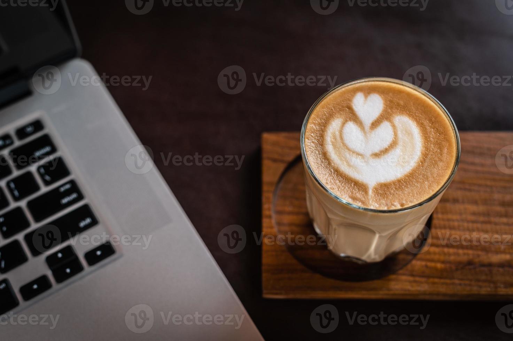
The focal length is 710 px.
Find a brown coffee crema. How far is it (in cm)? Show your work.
Position in the image: (380, 144)
Endpoints: (305, 131), (456, 158)
Size in the image = sqrt((456 - 305)^2 + (158 - 131)^2) = 153 px
Physical size: about 8.2 cm
Distance from the camera = focal length * physical size / size in the image = 710 * 8.2 / 153 = 38.1 cm
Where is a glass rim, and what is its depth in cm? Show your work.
Position in the image: (392, 81)
Endpoints: (301, 134), (460, 155)
Size in the image = sqrt((460 - 301)^2 + (155 - 134)^2) = 160 px
Physical size: about 8.3 cm
Distance from the camera = focal length * physical size / size in the image = 710 * 8.3 / 160 = 36.8 cm
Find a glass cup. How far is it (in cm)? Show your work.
Position in the image: (366, 222)
Endpoints: (343, 256), (424, 91)
Size in the image = sqrt((424 - 343)^2 + (256 - 91)^2) = 184 px
Physical size: about 10.3 cm
Distance from the camera = focal length * physical size / size in the image = 710 * 10.3 / 184 = 39.7 cm
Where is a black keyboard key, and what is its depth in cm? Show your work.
Position in the image: (60, 230)
Endpoints: (28, 246), (92, 213)
Size in the image = sqrt((92 - 28)^2 + (246 - 213)^2) = 72 px
Physical size: about 4.0 cm
Distance from the camera = focal length * physical size / size in the image = 710 * 4.0 / 72 = 39.4 cm
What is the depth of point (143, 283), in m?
0.40
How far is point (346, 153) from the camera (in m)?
0.38
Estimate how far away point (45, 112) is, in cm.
44.4
